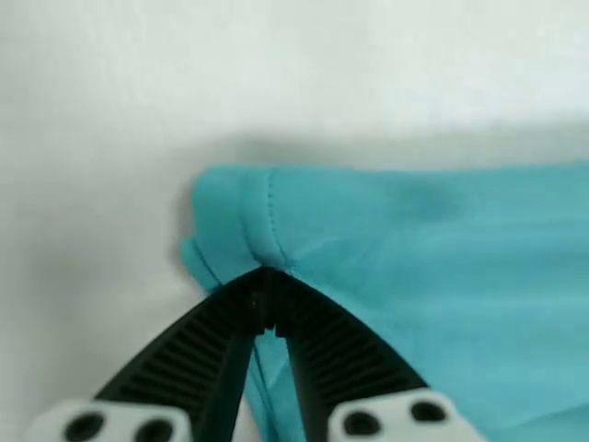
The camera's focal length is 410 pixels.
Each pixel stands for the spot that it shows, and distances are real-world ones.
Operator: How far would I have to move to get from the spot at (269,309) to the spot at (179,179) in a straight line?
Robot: 5.0 cm.
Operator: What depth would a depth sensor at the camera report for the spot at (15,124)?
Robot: 12.5 cm.
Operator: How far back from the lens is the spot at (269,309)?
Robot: 12.1 cm.
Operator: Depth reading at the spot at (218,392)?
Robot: 8.5 cm.
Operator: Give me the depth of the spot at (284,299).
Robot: 11.4 cm.
